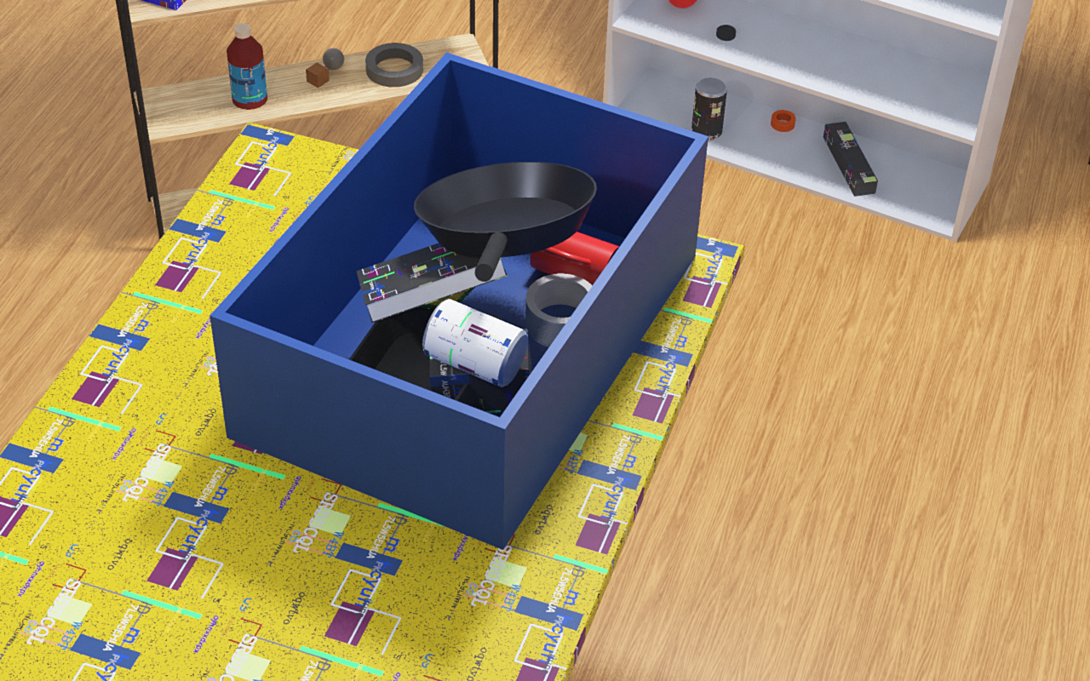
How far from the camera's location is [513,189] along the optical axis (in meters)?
2.58

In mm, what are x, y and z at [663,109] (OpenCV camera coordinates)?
(256, -498, 4104)

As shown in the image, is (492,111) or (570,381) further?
(492,111)

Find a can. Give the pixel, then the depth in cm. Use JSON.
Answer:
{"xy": [475, 342], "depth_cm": 227.5}

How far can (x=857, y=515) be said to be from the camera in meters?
3.33

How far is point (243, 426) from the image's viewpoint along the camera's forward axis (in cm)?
241.5

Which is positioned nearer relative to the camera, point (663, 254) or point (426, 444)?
point (426, 444)

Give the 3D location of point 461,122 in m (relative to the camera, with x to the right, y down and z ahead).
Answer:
(-0.119, -0.314, 2.735)

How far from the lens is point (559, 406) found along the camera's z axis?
2346 millimetres

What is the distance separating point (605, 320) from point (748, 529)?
3.278ft

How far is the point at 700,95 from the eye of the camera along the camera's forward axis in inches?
155.76

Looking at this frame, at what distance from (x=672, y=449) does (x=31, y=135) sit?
156.4cm

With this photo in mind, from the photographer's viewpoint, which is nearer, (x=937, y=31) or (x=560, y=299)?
(x=560, y=299)

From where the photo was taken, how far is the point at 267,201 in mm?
2779

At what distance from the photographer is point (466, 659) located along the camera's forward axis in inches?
87.22

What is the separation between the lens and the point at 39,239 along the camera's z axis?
3779 mm

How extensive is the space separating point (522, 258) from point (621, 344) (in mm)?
263

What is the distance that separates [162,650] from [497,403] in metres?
0.51
